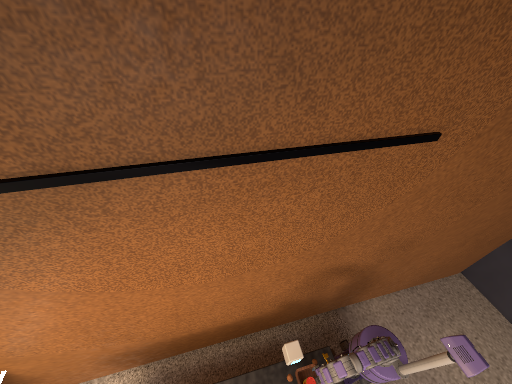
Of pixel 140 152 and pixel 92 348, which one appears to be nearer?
pixel 140 152

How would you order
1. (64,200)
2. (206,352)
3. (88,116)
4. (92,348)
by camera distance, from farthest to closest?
1. (206,352)
2. (92,348)
3. (64,200)
4. (88,116)

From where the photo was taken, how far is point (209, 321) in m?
1.940

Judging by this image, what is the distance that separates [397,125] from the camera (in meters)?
0.884

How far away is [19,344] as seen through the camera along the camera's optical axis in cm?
134.4

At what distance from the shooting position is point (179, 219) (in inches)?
36.97

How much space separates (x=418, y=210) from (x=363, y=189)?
26.04 inches

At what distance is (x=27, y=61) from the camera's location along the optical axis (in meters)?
0.475

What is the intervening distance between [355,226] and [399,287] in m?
2.317

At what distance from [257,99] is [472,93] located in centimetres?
91.5

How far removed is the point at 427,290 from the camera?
308.9 cm

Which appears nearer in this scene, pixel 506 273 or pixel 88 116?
pixel 88 116

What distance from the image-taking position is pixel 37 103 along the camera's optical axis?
0.531 meters

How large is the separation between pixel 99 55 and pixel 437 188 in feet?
5.735

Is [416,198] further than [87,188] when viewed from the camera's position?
Yes

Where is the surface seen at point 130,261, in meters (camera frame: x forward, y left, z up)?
(1.054, 0.626, -0.347)

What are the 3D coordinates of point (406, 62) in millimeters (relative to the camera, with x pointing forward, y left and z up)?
(703, -501, 431)

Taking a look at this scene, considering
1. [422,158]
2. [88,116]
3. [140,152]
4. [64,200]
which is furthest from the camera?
[422,158]

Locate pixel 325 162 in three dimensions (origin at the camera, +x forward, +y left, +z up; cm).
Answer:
(92.5, -30.5, 12.9)

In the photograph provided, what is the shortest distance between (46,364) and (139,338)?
0.691 metres

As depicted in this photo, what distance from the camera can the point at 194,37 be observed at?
52.0 cm

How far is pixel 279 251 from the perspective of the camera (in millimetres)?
1369

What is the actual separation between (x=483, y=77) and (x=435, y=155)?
372 mm
